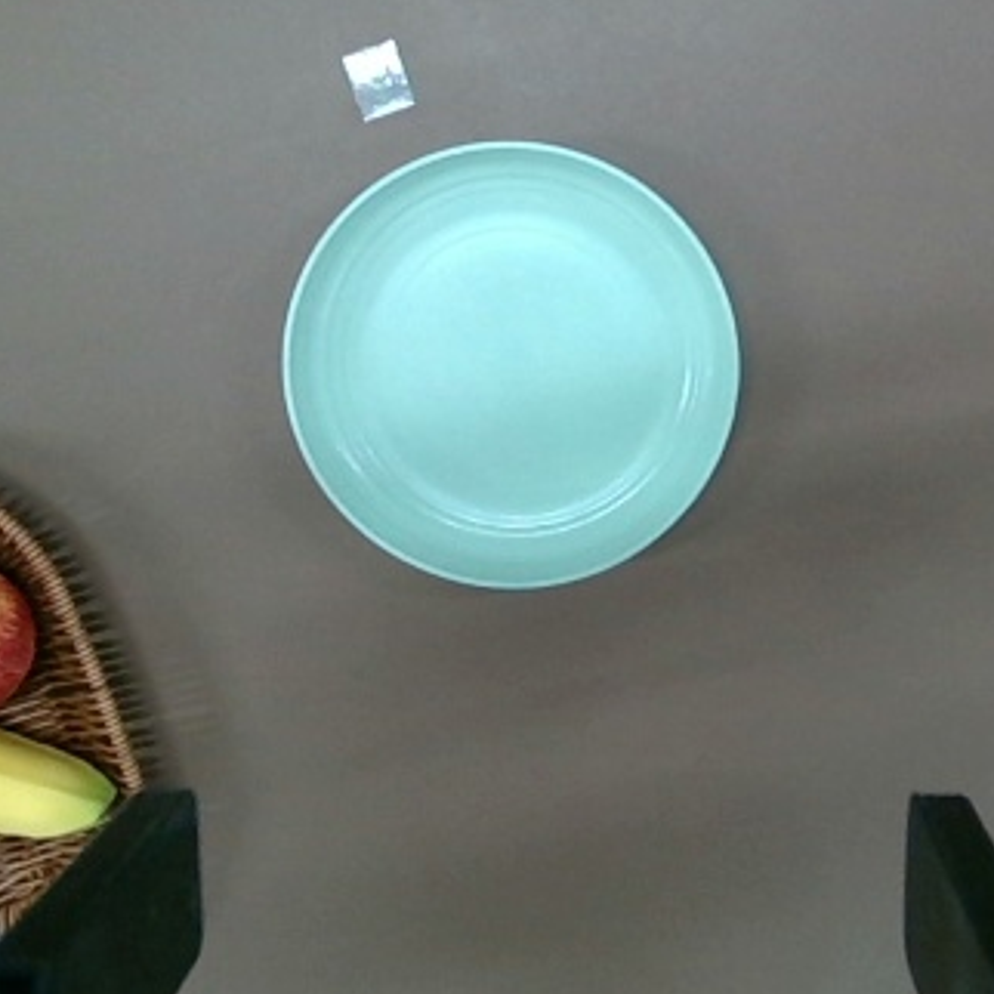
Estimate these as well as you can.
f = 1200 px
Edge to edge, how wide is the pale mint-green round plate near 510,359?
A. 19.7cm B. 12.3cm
A
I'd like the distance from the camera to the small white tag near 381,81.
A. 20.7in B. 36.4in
A
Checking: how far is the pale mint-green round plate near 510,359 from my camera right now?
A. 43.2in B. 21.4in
B
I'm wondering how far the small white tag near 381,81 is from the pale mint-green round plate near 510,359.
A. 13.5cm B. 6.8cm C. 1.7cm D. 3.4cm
A
